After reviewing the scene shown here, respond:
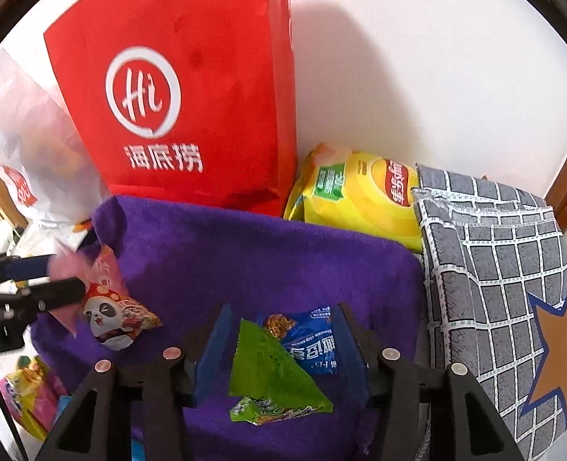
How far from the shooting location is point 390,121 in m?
0.249

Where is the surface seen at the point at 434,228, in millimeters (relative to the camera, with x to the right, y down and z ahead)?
(121, -3, 167)

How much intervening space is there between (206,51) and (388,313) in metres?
0.222

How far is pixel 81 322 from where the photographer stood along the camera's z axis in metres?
0.173

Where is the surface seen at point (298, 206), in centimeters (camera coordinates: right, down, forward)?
(1.4, -2.2, 22.3)

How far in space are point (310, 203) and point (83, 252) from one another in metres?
0.246

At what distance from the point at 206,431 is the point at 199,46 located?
0.266m

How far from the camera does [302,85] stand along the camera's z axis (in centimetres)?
24.1

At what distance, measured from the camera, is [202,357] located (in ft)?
0.229

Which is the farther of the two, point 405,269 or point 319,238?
point 319,238

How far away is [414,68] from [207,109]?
0.222 meters

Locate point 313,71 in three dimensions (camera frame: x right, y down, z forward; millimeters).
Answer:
(33, -176, 224)

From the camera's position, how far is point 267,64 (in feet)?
0.392

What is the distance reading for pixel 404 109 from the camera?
0.234 meters

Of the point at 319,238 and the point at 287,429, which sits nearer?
the point at 287,429

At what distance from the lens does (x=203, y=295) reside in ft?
0.657

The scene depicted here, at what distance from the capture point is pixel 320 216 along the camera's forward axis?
219 millimetres

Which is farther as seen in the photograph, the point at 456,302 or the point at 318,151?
the point at 318,151

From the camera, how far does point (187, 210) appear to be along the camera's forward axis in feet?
0.746

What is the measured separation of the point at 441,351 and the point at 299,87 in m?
0.287

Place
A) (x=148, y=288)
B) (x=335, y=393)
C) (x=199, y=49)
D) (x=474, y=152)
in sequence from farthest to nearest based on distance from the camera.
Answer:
1. (x=474, y=152)
2. (x=148, y=288)
3. (x=335, y=393)
4. (x=199, y=49)

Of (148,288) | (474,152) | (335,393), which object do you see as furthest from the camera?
(474,152)

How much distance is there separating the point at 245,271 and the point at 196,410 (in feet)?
0.422
